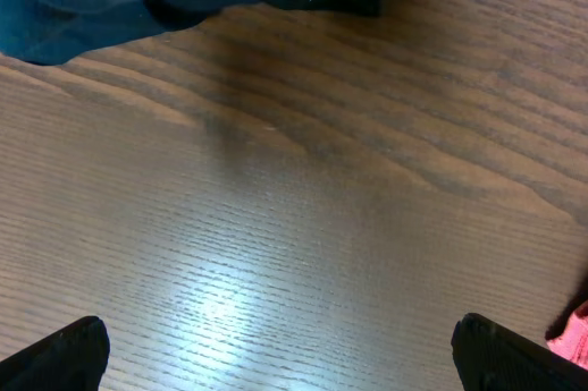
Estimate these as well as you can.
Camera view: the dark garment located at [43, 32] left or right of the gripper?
left
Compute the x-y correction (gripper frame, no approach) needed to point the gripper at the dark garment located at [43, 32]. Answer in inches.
2.7 inches to the left, 2.8 inches up
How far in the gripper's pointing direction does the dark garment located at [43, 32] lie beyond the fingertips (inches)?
roughly 1.9 inches
